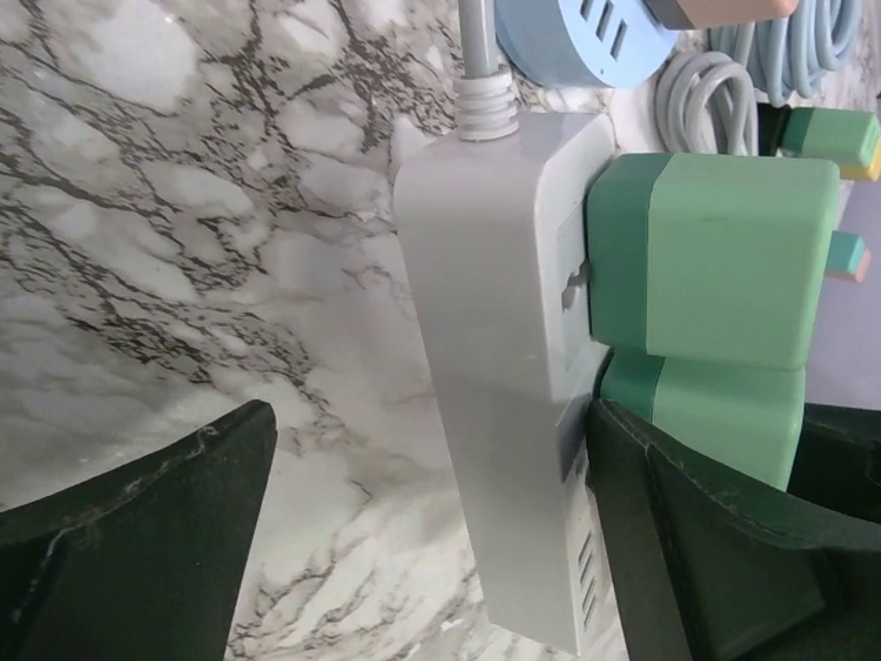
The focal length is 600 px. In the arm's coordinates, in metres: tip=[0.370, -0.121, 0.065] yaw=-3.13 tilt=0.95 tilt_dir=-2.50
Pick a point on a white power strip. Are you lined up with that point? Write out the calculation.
White power strip: at (490, 196)
Spot straight below the gripper: (432, 413)
Gap right in the image ≈ -0.009 m (as if seen from straight overhead; perspective puts the point's pixel right of the landing spot)
Gap up in the image ≈ 0.056 m
Image right, in the arm's axes = (cos(yaw), sin(yaw)) = (cos(-3.13), sin(-3.13)) = (-1.000, -0.012)
Image up, in the arm's axes = (-sin(yaw), cos(yaw)) = (0.012, -1.000)
Move = gap right · image right + gap up · image up = -0.009 · (-1.000, -0.012) + 0.056 · (0.012, -1.000) = (0.010, -0.056) m
Target = tip + move = (0.370, -0.121) + (0.010, -0.056) = (0.380, -0.177) m
Distance to move = √(0.010² + (-0.056)²) = 0.057 m
Lined up (within 0.02 m)? 0.057 ≥ 0.02, so no
